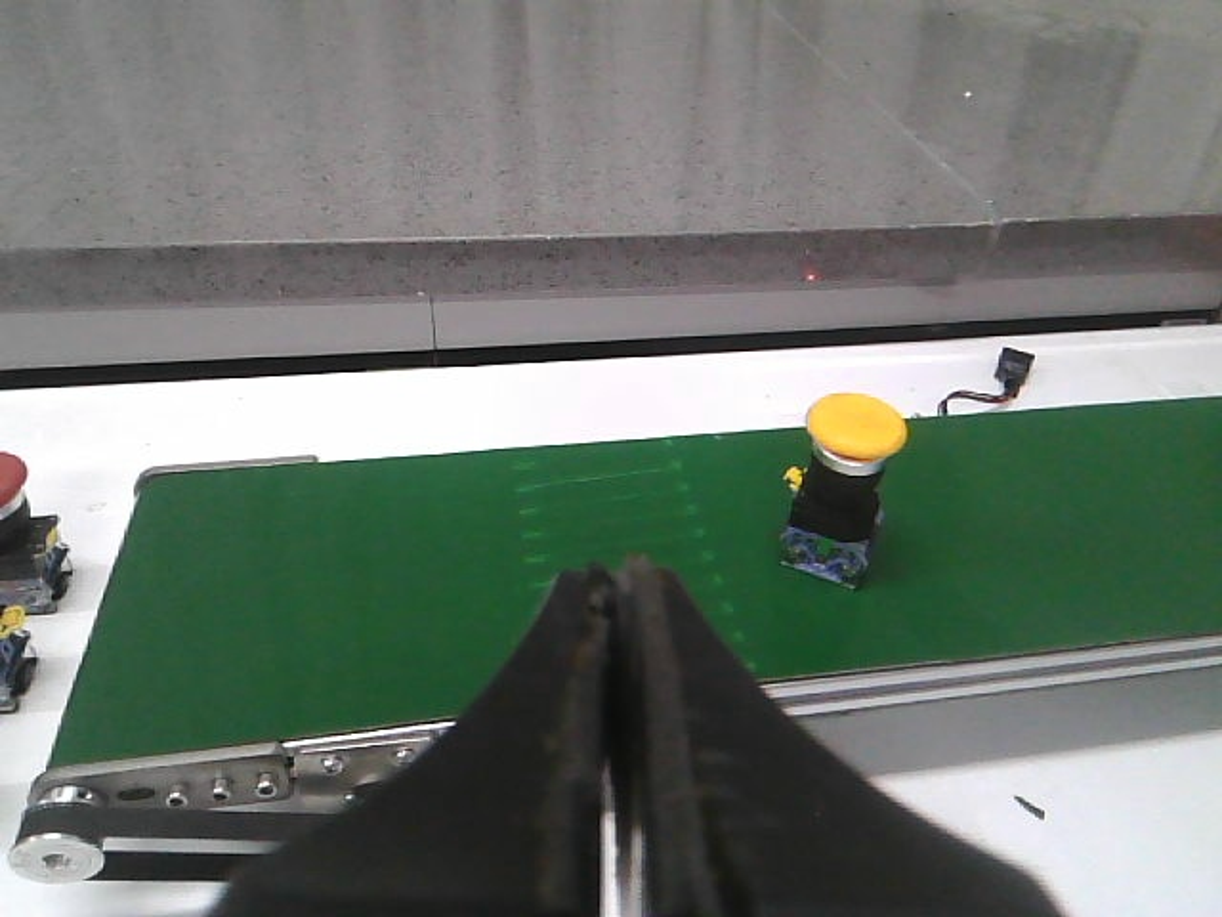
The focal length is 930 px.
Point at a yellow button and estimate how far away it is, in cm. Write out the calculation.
Position in the image: (860, 428)
Endpoints: (808, 427), (905, 427)
Size in the image = 905 - 808 = 97 px
Physical size ≈ 3.7 cm
Depth = focal length * physical size / size in the image = 930 * 3.7 / 97 = 35.5 cm
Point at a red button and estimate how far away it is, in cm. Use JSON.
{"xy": [14, 472], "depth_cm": 41.8}
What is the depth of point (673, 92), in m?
0.808
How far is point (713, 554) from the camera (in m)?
0.401
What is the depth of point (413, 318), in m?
0.608
